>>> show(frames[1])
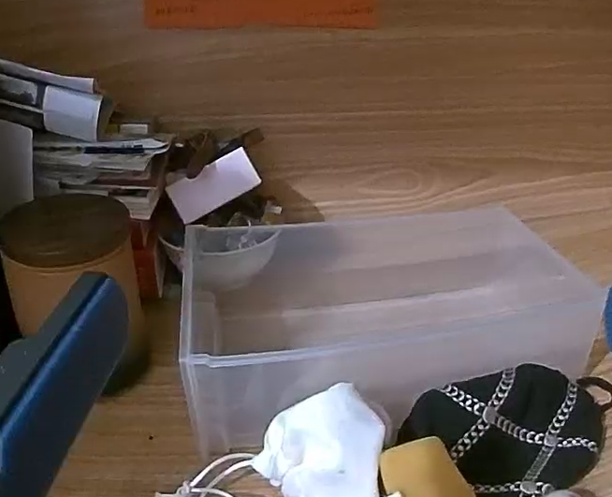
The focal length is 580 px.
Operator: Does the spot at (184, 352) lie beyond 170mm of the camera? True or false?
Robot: True
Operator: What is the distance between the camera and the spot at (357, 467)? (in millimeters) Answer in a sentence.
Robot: From where the picture was taken, the spot at (357, 467) is about 244mm away.
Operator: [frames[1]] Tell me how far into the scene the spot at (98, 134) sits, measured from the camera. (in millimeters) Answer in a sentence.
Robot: The spot at (98, 134) has a depth from the camera of 383mm.
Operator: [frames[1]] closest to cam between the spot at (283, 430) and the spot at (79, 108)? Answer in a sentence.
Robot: Between the spot at (283, 430) and the spot at (79, 108), the lens is nearest to the spot at (283, 430).
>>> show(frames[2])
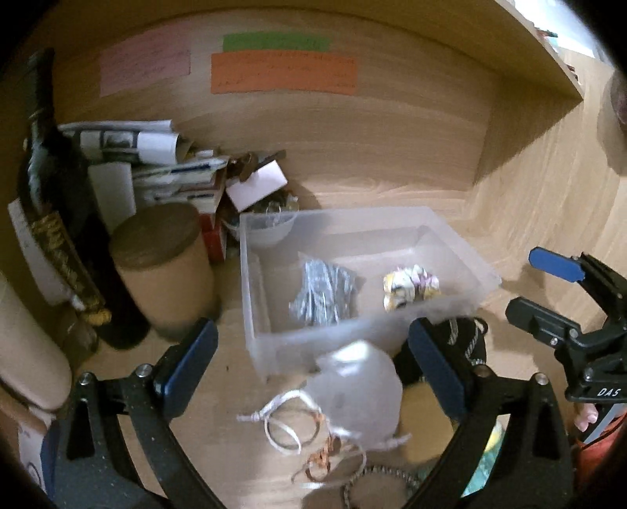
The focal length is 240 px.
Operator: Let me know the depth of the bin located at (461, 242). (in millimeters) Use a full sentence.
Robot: The distance from the camera to the bin located at (461, 242) comes out to 254mm.
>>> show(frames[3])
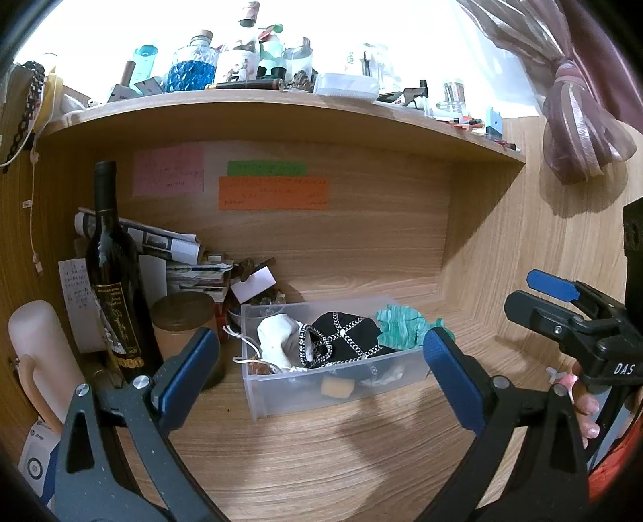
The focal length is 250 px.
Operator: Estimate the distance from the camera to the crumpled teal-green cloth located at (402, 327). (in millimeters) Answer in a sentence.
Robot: The camera is separated from the crumpled teal-green cloth located at (402, 327) by 297mm.
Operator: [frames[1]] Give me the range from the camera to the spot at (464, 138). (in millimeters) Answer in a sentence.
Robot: The estimated depth of the spot at (464, 138) from the camera is 546mm.
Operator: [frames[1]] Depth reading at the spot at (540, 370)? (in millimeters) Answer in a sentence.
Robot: The image puts the spot at (540, 370) at a depth of 310mm.
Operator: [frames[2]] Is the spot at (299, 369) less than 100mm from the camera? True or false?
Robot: False
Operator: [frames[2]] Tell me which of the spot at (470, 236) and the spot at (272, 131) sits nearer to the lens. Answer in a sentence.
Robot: Between the spot at (470, 236) and the spot at (272, 131), the one closer to the camera is the spot at (272, 131).
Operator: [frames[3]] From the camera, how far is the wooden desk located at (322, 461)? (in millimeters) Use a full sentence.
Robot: The distance from the camera to the wooden desk located at (322, 461) comes out to 190mm.
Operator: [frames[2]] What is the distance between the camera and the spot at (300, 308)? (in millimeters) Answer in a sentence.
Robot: The camera sees the spot at (300, 308) at a depth of 213mm.
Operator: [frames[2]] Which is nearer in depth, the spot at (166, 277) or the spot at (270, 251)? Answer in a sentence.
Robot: Comparing the spot at (166, 277) and the spot at (270, 251), the smaller distance from the camera belongs to the spot at (166, 277).
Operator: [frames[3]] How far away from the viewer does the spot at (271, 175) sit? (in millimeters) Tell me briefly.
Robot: The depth of the spot at (271, 175) is 421mm.
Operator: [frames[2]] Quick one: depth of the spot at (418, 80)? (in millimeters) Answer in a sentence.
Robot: The image puts the spot at (418, 80) at a depth of 291mm.
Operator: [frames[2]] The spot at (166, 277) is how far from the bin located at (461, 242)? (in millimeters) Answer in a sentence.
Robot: The estimated distance from the spot at (166, 277) to the bin located at (461, 242) is 309mm.
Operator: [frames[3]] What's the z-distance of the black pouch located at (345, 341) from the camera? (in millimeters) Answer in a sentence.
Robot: From where the picture was taken, the black pouch located at (345, 341) is about 314mm away.
